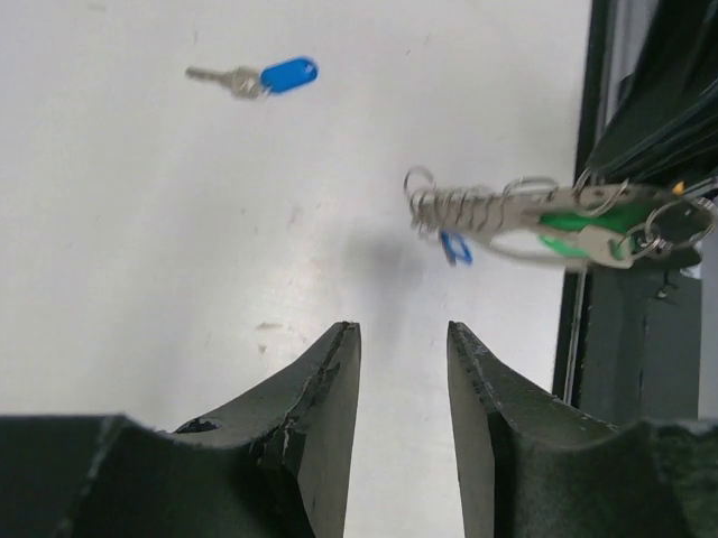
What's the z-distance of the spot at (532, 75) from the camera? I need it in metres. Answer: 0.462
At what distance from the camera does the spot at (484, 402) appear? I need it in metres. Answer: 0.083
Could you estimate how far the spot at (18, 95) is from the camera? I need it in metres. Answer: 0.350
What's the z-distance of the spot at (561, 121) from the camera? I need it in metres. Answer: 0.457
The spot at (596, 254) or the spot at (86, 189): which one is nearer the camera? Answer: spot at (596, 254)
